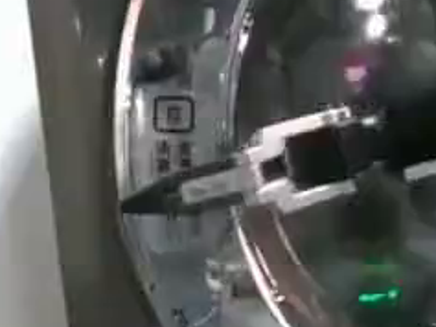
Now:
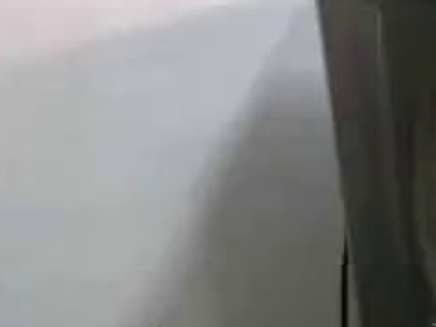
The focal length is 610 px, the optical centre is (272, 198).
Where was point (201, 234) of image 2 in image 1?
[1, 210]
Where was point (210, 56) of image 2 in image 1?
[14, 24]
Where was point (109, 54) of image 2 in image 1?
out of view
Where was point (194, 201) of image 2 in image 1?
out of view
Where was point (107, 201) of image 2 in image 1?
out of view
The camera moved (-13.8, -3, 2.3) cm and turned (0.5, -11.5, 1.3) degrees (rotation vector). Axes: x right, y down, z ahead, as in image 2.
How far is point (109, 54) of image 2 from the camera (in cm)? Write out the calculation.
Same point in image 1: out of view, so can't triangulate
Depth by eye ≈ 126.3 cm
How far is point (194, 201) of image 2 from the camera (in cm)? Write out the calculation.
Same point in image 1: out of view, so can't triangulate
Depth by eye ≈ 125.5 cm
